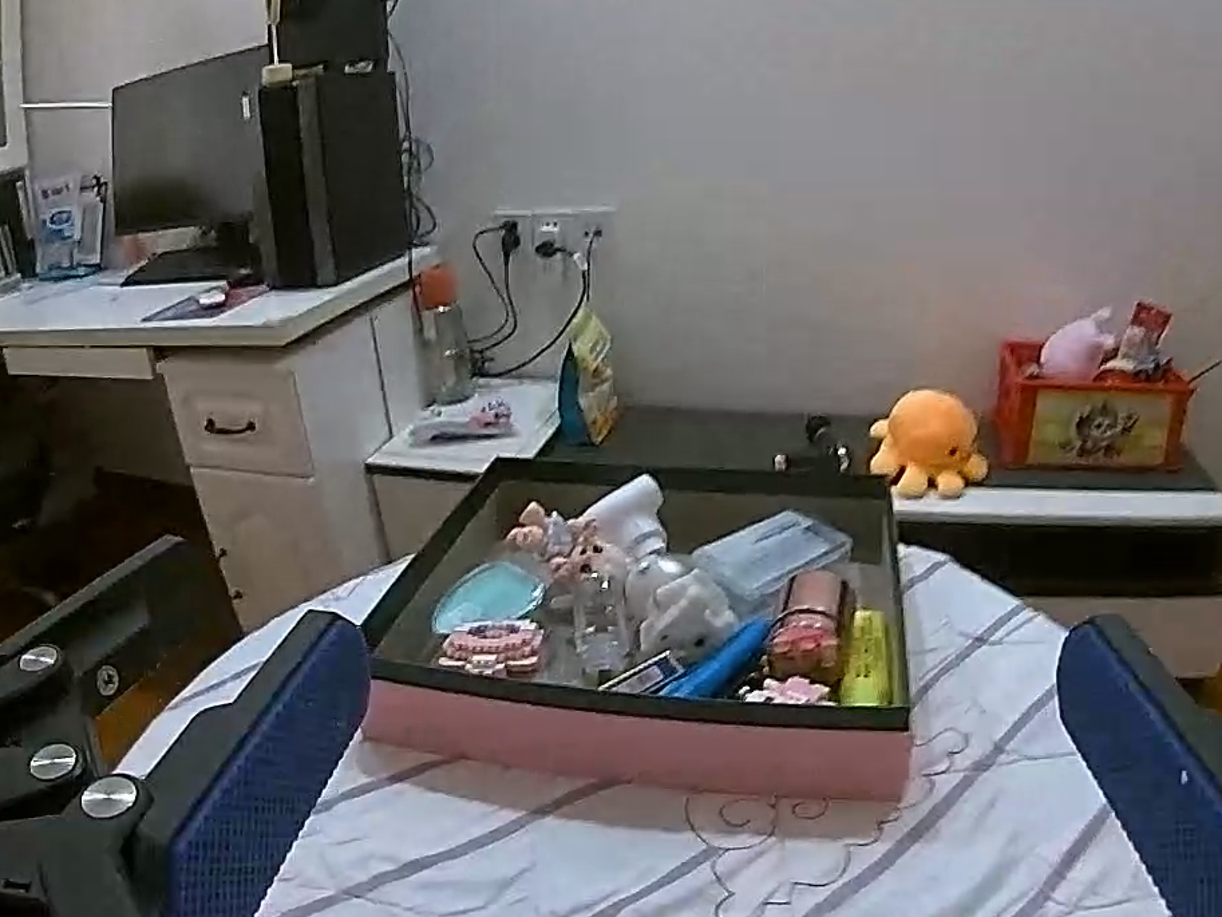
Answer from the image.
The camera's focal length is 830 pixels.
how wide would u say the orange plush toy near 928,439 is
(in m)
0.151 meters
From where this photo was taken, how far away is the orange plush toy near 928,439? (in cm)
125.6 centimeters
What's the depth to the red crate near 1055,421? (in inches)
50.9 inches
